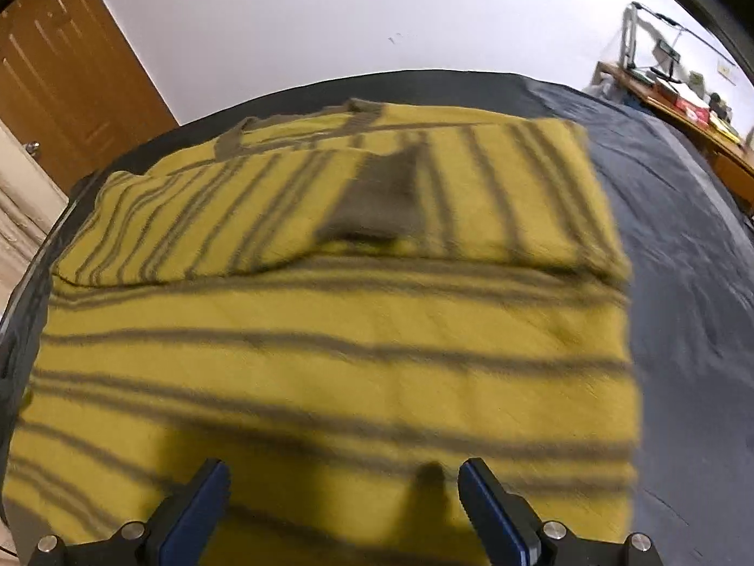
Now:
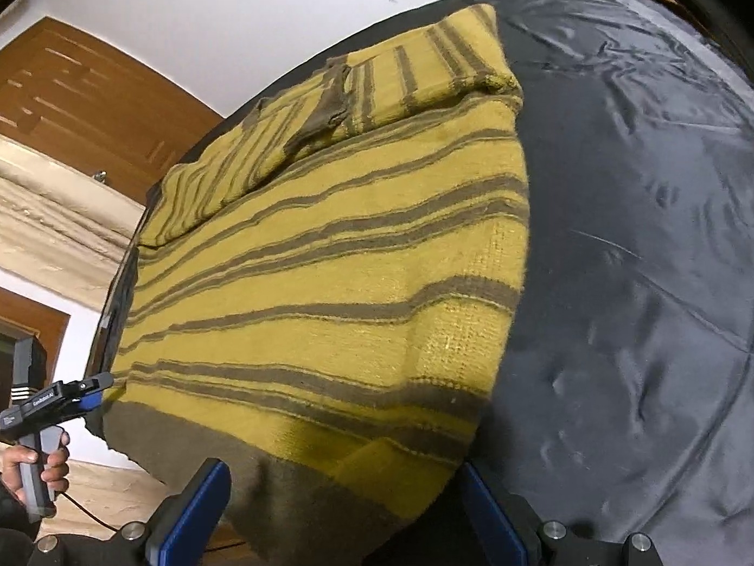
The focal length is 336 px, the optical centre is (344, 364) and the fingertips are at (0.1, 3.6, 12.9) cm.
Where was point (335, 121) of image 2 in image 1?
[409, 231]
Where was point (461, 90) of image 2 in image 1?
[581, 268]
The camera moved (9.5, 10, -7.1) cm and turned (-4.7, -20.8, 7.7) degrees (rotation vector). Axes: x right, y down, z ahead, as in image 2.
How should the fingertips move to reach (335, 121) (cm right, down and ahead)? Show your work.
Match in image 1: (409, 231)
Lens distortion: noticeable, but triangulation still works here
Corrected for the turn = (409, 231) rotated by (4.7, 20.8, -7.7) degrees = (532, 157)
Shift in x = 532 − 335 = 197 px
Pixels from centre = 532 − 344 = 188 px
Depth = (focal length × move right − pixels from centre × move ahead) / shift = (336 × 9.5 − 188 × (-7.1)) / 197 = (3192 − (-1334.8)) / 197 = 4526.8 / 197 = 23.0 cm
Right of the camera ≈ -0.8 cm
Down from the camera ≈ -20.6 cm
Offset = (right, down, depth) − fingertips = (-0.8, -20.6, 23.0) − (0.1, 3.6, 12.9) = (-0.9, -24.2, 10.1) cm
Is that point where the fingertips would close? no
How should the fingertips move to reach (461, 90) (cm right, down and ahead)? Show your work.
Match in image 1: (581, 268)
Lens distortion: too large to triangulate
Estimated depth ≈ 16.0 cm
Right of the camera ≈ 8.0 cm
Down from the camera ≈ -18.6 cm
Offset = (right, down, depth) − fingertips = (8.0, -18.6, 16.0) − (0.1, 3.6, 12.9) = (7.9, -22.2, 3.1) cm
Is that point where the fingertips would close? no
